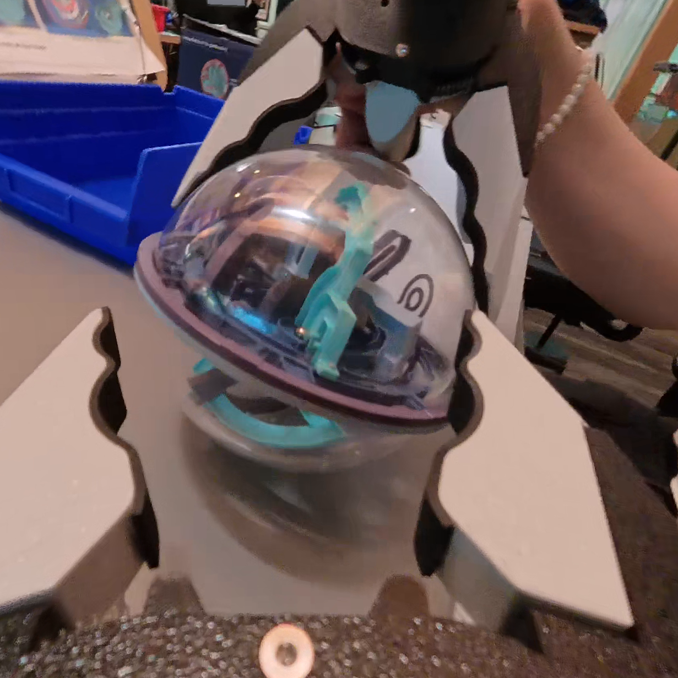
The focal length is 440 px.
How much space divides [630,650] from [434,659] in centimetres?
2.6

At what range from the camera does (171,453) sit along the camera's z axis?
22.8 cm

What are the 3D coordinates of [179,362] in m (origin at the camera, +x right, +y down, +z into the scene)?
(-0.110, 0.016, 0.288)

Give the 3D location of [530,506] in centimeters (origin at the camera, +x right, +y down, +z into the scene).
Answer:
(3.0, 2.7, 7.5)

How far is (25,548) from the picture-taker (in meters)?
0.059

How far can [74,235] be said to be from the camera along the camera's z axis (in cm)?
38.4

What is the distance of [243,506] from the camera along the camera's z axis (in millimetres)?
215

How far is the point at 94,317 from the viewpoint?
0.114 m

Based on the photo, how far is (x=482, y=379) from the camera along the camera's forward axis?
0.104 m

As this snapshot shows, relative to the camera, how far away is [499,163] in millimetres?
204

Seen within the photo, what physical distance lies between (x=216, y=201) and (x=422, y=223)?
8.1 centimetres

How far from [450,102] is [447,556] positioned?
21.8 centimetres

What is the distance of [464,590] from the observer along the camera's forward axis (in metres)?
0.070

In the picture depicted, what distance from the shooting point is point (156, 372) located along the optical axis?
27.5 cm

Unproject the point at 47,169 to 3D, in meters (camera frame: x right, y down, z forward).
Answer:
(-0.317, -0.183, 0.450)
